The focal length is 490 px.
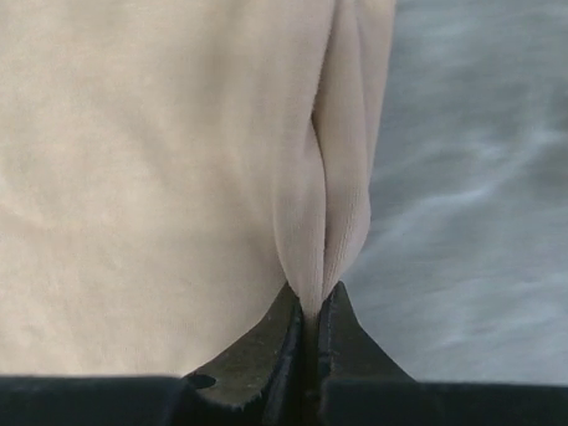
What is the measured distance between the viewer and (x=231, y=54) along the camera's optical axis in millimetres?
172

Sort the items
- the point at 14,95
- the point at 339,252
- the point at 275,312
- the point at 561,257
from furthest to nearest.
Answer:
the point at 561,257
the point at 14,95
the point at 339,252
the point at 275,312

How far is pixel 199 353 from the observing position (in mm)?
191

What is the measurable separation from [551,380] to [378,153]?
171 millimetres

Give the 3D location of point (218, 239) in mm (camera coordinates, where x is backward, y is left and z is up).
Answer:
(-185, 24, -10)

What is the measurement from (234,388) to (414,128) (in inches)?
6.28

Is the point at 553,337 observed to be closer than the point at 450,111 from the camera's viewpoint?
No

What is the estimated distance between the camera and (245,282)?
18.9 cm

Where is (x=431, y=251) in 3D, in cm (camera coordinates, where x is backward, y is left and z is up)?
(-21.8, -6.8, -1.8)

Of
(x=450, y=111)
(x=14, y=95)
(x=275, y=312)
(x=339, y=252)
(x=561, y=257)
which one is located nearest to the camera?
(x=275, y=312)

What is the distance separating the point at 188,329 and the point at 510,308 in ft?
0.523

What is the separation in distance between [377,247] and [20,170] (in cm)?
13.6

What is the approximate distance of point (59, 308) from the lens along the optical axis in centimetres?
18.1

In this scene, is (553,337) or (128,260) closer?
(128,260)

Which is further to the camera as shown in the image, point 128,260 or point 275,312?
point 128,260

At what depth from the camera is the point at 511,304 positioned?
0.780 ft

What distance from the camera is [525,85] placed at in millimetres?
216

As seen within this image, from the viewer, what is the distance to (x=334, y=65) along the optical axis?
0.531 feet

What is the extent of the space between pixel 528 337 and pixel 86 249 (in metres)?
0.216

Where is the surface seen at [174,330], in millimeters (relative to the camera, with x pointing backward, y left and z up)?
(-189, 41, -45)

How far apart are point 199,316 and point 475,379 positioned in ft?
0.485

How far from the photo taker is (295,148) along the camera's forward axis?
151mm

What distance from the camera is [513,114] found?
21.7cm
